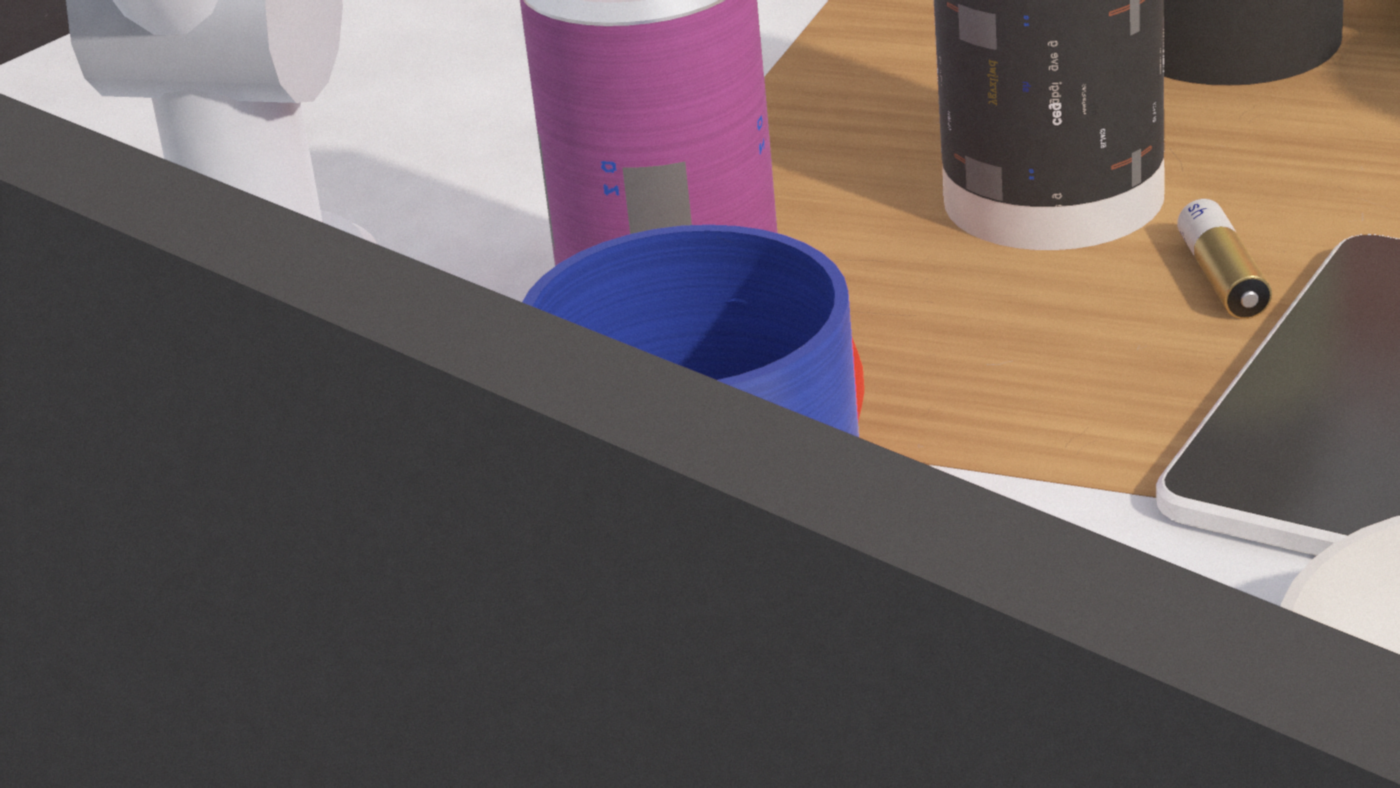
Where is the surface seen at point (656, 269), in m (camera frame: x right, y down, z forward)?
(-0.010, -0.030, 0.682)

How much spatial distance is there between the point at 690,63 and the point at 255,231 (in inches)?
13.73

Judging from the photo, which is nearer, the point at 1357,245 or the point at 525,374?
the point at 525,374

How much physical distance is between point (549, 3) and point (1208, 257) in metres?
0.214

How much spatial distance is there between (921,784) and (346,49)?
73.0 cm

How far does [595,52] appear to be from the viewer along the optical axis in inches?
30.66

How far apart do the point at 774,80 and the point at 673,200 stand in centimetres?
21.4

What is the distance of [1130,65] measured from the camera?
86.0cm

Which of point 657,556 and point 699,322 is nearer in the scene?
point 657,556

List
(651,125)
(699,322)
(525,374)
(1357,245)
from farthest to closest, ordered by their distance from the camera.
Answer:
(1357,245), (651,125), (699,322), (525,374)

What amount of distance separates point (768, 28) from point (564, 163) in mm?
255

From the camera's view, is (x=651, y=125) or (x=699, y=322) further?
(x=651, y=125)

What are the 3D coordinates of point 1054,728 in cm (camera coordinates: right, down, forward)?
(4.3, 4.0, 34.7)

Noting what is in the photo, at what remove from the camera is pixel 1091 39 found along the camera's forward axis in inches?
33.43

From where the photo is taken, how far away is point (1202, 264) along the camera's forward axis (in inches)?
33.67

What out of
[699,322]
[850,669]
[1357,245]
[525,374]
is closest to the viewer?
[850,669]

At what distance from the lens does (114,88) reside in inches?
31.87

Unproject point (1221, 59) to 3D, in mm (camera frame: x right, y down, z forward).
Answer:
(175, -112, 965)

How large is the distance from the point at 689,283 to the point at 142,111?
0.406m

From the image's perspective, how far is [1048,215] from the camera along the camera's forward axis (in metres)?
0.879

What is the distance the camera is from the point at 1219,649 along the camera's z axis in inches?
13.17

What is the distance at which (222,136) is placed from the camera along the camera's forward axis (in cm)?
81.0

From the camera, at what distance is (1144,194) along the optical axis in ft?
2.914
